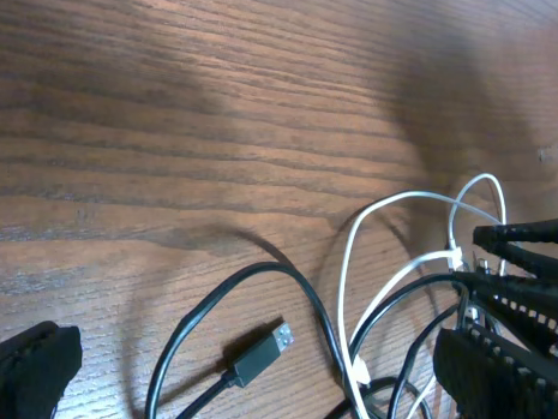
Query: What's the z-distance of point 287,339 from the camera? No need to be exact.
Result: around 21cm
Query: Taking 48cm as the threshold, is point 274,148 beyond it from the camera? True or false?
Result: false
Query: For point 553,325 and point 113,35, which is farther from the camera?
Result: point 553,325
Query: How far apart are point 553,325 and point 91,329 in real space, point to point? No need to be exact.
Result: around 23cm
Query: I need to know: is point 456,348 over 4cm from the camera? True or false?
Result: true
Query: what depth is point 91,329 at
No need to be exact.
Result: around 15cm
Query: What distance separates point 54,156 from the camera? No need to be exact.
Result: around 15cm
